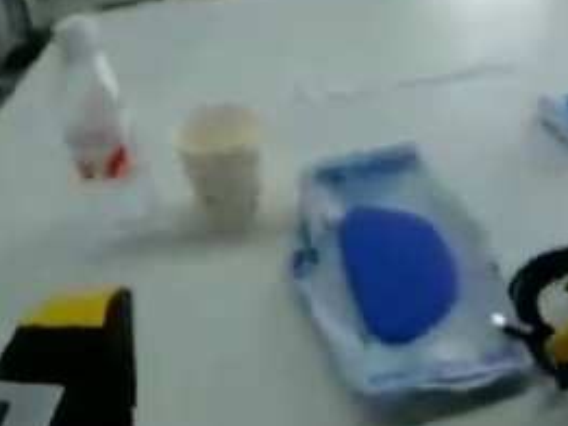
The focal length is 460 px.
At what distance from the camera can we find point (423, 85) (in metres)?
0.522

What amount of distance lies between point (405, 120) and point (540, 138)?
14.3 cm

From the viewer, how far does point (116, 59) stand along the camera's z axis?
698 millimetres

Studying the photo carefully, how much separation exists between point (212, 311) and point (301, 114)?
26.7 cm

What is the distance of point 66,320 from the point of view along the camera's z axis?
10.0 cm

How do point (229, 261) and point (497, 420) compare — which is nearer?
point (497, 420)

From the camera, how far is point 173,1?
95.5 cm

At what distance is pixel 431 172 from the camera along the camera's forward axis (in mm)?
353

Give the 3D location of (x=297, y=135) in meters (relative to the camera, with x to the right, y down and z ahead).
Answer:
(0.013, -0.078, 0.467)

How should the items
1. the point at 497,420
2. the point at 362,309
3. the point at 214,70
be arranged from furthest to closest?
1. the point at 214,70
2. the point at 362,309
3. the point at 497,420

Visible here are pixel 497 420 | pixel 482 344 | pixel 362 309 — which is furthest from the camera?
pixel 362 309

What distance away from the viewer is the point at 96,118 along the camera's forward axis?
300 millimetres

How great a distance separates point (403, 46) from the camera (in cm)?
62.2

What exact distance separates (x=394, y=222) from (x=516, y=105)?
25.8 centimetres

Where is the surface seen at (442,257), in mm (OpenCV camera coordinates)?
(105, 33, 302)

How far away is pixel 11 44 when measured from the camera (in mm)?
2943

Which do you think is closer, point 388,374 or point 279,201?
point 388,374

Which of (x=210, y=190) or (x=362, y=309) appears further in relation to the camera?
(x=210, y=190)

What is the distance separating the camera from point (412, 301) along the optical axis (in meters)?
0.282

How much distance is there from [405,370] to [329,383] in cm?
4.6

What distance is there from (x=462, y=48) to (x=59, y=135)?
22.18 inches

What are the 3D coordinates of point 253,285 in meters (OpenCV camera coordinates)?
(-0.023, 0.052, 0.325)

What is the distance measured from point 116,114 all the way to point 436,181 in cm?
24.5
